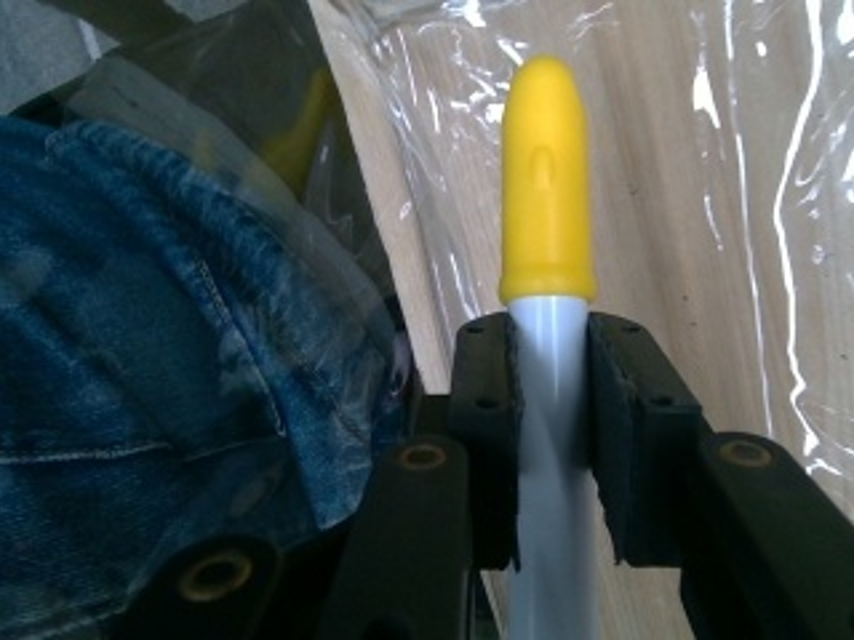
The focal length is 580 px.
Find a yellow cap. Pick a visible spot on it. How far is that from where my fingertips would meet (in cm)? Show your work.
Where the fingertips would meet: pixel (543, 353), depth ~ 11.2 cm
Yellow cap: pixel (548, 188), depth ~ 12.2 cm
Ahead = object depth - fingertip depth = 12.2 - 11.2 = 1.0 cm
Right of the fingertips ~ 0.2 cm
Down from the fingertips ~ -3.4 cm
Total distance = sqrt(ahead**2 + right**2 + down**2) = sqrt(1.0**2 + 0.2**2 + (-3.4)**2) = 3.5 cm
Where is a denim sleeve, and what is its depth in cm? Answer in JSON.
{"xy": [94, 332], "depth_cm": 19.3}
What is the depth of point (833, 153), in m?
0.168
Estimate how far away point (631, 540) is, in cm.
8.1
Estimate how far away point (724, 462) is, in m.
0.072
